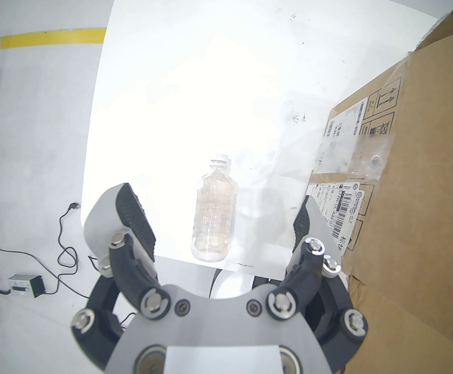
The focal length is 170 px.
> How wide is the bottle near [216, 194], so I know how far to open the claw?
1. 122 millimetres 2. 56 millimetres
2
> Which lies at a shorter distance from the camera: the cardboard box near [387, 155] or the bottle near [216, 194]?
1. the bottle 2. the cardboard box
2
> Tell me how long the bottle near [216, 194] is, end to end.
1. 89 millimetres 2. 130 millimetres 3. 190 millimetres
3
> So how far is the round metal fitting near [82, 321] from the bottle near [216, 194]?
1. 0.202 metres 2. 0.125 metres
1
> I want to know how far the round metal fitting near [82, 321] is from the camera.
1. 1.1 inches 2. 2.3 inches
2
